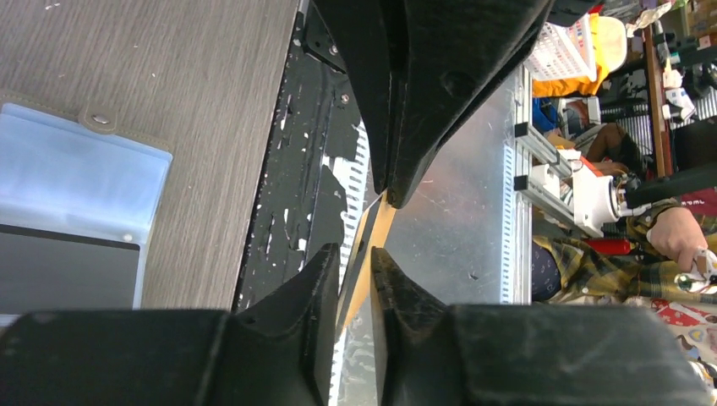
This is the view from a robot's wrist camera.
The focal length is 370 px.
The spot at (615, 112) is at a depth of 3244 mm.
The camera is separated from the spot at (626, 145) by 2589 mm.
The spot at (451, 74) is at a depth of 76 mm.
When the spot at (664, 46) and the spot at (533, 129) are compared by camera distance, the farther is the spot at (664, 46).
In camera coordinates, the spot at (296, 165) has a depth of 376 mm.
